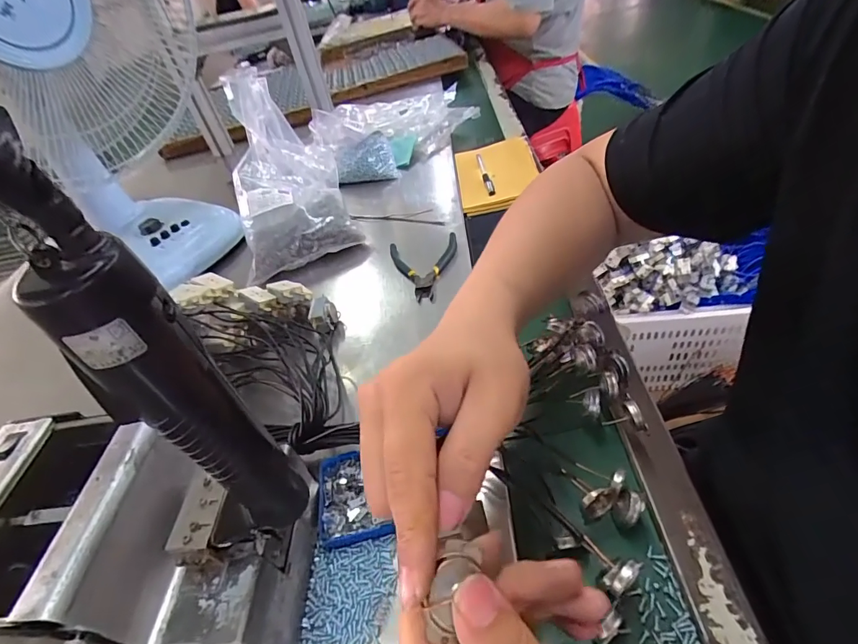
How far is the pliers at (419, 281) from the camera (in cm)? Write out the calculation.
Edges: (453, 232), (417, 302)
Real size across the view: about 9.9 cm
Size in pixels = sqrt((453 - 417)^2 + (302 - 232)^2) = 79 px
Focal length: about 450 px
Depth = focal length * real size / size in pixels = 450 * 9.9 / 79 = 56.4 cm
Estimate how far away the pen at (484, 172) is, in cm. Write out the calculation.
Edges: (476, 154), (494, 195)
Real size across the view: about 7.3 cm
Size in pixels = sqrt((494 - 476)^2 + (195 - 154)^2) = 45 px
Depth = focal length * real size / size in pixels = 450 * 7.3 / 45 = 73.0 cm
